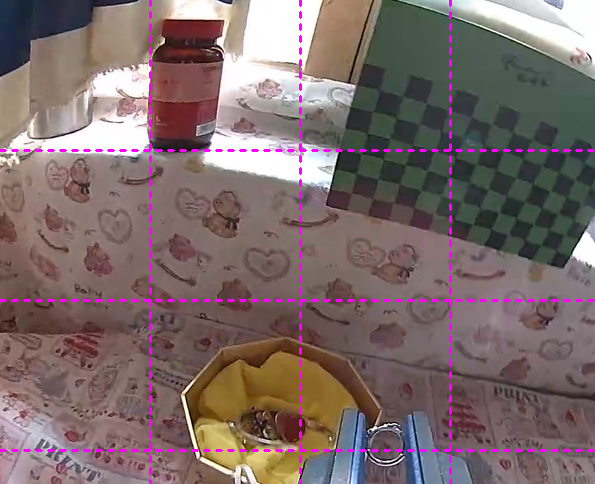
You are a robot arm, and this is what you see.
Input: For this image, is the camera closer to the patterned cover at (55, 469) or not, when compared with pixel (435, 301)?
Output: Yes.
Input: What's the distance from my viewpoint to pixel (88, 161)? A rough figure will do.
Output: 29 cm.
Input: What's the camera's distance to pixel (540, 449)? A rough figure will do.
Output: 26 cm.
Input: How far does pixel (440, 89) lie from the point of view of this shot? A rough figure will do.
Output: 20 cm.
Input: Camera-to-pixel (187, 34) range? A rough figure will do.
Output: 26 cm.
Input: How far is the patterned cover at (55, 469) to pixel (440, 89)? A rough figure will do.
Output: 33 cm.
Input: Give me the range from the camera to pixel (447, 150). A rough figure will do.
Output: 22 cm.
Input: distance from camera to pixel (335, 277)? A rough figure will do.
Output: 31 cm.
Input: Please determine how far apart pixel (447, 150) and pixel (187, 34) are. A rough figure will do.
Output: 20 cm.
